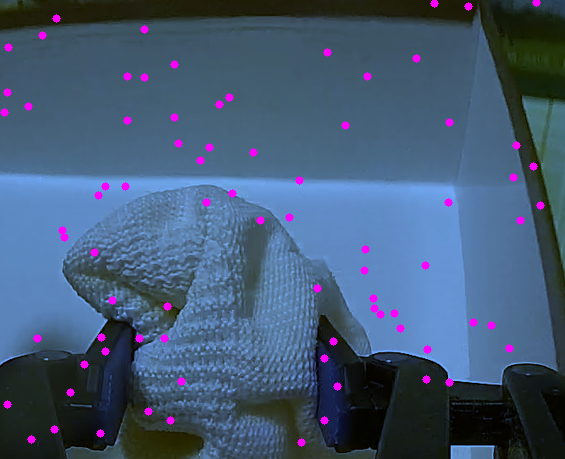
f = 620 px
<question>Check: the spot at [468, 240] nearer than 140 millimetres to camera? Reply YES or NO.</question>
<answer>NO</answer>
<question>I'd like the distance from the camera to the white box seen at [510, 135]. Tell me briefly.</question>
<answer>The white box seen at [510, 135] sits about 218 millimetres away.</answer>
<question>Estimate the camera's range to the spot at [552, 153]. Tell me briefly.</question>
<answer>About 352 millimetres from the camera.</answer>
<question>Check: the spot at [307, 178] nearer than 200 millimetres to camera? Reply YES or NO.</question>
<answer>NO</answer>
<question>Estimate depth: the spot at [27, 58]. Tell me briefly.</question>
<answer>It's 297 millimetres away.</answer>
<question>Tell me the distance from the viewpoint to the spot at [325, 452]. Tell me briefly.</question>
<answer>The spot at [325, 452] sits about 125 millimetres away.</answer>
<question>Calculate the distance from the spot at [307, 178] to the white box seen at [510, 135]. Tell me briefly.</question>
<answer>Around 145 millimetres, point to point.</answer>
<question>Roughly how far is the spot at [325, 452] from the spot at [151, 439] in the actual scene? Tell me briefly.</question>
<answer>It's about 36 millimetres.</answer>
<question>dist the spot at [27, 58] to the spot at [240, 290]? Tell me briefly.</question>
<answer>It comes to 235 millimetres.</answer>
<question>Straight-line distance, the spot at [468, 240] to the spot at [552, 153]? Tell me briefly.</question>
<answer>~96 millimetres</answer>
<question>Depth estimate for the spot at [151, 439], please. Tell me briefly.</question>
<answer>Approximately 124 millimetres.</answer>
